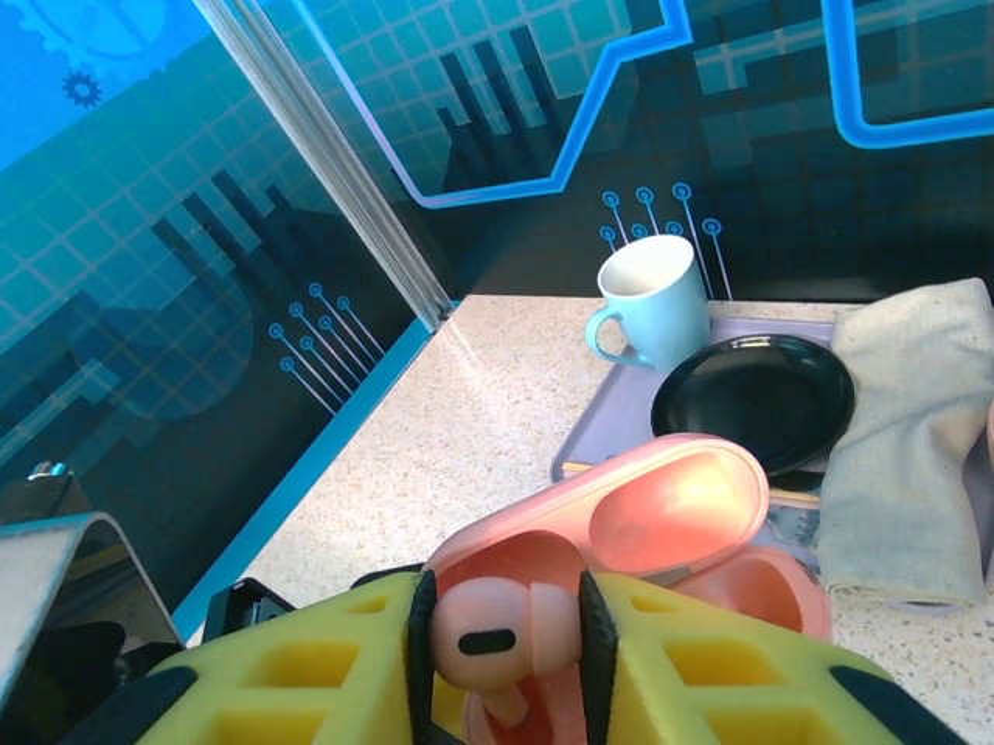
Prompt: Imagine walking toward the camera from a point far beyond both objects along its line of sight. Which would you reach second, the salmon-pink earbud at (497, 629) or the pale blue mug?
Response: the salmon-pink earbud

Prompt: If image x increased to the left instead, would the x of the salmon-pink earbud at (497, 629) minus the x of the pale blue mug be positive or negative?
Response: positive

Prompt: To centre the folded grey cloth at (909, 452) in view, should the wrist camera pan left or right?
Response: right

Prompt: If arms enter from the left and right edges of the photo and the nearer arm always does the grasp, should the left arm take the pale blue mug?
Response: no

